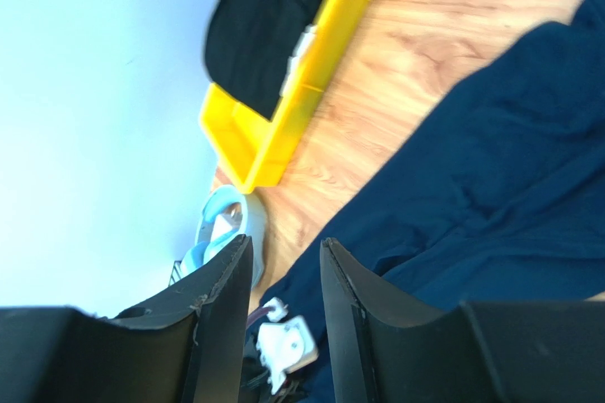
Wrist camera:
I'm trying to figure out the layout here. Is the yellow bin at (268, 151) on the left or the right of the navy t-shirt at (520, 168) in the photo?
=> left
relative to the camera, is the yellow bin at (268, 151) farther or closer than the navy t-shirt at (520, 168)?
=> farther
